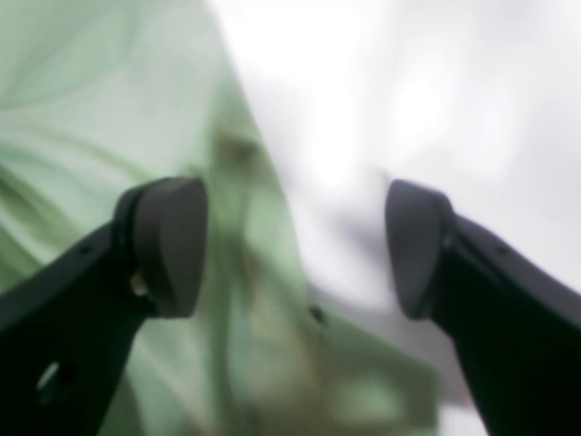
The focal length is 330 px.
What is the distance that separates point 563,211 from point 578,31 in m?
0.06

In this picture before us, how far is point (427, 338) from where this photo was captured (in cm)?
10.9

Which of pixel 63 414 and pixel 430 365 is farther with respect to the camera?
pixel 430 365

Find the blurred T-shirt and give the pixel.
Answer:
[58, 108]

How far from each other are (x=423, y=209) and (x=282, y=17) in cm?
9.8

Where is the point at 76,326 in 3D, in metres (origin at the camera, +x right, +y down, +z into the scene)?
(-0.041, 0.021, 0.064)

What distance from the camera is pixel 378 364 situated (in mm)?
113

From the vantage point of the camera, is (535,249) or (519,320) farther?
(535,249)

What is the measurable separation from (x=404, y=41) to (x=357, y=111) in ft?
0.09

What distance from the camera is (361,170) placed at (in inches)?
4.65

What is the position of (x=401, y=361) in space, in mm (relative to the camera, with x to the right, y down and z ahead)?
(38, 48, 111)

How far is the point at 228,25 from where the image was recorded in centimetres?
13.6

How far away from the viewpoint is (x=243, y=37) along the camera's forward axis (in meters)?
0.13

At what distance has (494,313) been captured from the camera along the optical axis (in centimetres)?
6.3

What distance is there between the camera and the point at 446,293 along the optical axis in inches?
2.96

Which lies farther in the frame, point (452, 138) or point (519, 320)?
point (452, 138)

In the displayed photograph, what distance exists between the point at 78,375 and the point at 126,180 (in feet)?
0.25

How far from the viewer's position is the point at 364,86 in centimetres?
11.8
